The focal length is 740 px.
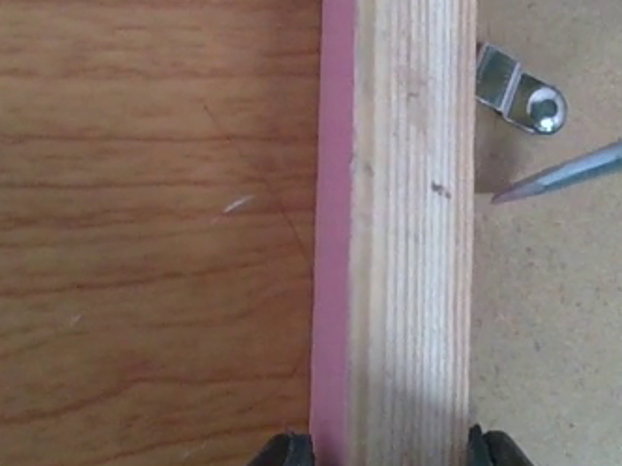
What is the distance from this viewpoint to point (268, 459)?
0.084 metres

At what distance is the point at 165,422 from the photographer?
0.099m

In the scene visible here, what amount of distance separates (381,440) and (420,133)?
35mm

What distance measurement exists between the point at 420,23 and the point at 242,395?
0.177ft

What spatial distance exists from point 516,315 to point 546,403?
0.54 inches

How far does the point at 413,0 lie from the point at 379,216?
26mm

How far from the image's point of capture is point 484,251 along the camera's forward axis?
104mm

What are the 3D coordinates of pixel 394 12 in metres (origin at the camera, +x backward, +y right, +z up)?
(-0.085, 0.010, 0.026)

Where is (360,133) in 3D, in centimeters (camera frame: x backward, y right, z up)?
(-8.4, 0.6, 1.1)

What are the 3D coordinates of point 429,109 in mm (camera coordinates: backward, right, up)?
(-86, 14, 15)

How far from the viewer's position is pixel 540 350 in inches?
4.10

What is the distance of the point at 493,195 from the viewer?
0.342 feet

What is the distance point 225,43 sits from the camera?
101mm

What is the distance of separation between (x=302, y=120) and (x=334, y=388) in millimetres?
38

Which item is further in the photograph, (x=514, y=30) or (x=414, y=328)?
(x=514, y=30)

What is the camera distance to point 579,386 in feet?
0.345

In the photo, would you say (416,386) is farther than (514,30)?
No

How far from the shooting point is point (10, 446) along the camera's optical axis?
0.095 m

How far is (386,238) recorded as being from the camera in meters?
0.084

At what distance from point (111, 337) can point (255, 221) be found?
0.078ft
